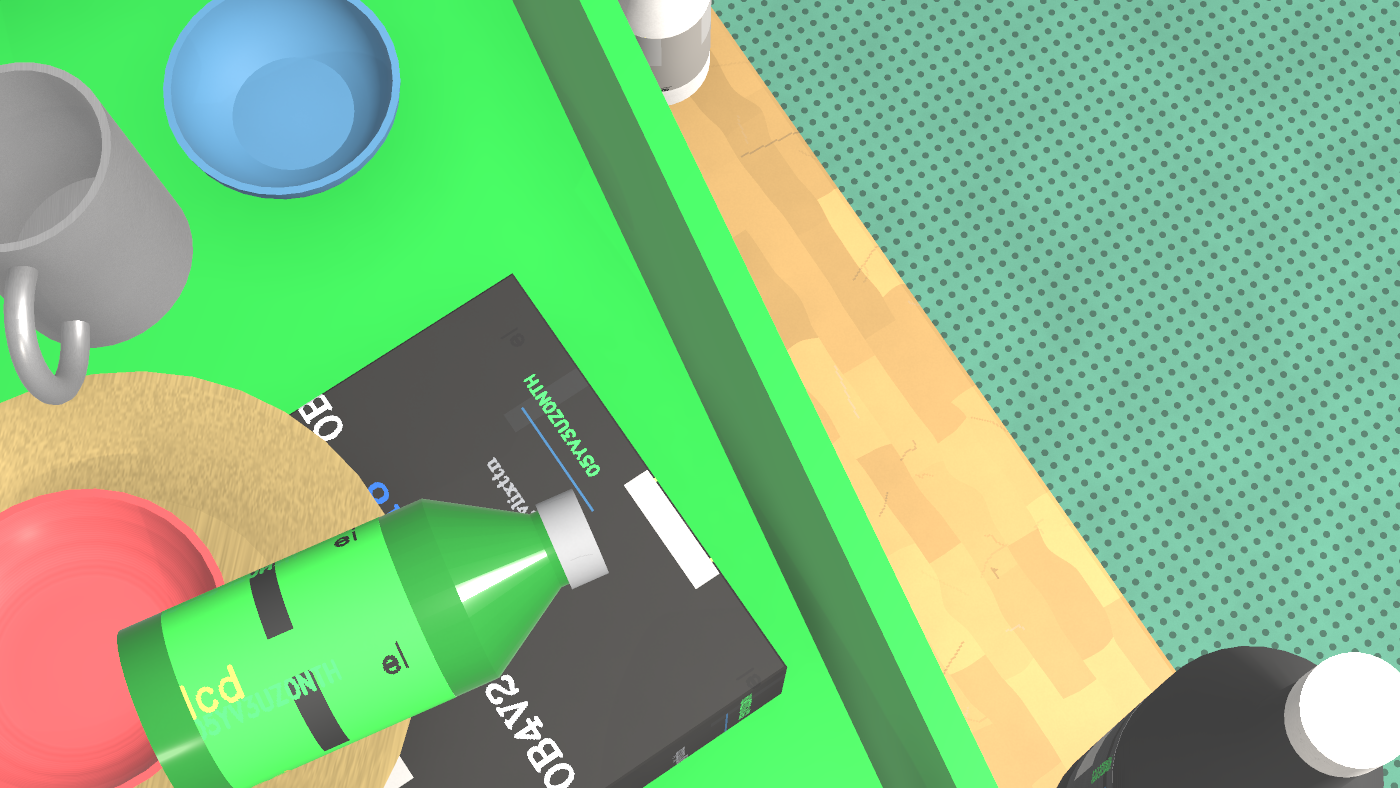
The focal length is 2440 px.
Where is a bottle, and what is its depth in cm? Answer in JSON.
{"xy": [348, 636], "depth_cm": 75.6}
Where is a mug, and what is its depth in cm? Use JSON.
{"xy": [92, 250], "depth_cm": 81.8}
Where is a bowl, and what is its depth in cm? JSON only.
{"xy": [71, 626], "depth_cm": 85.0}
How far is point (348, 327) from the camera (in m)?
0.967
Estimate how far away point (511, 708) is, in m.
0.866
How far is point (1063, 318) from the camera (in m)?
1.716
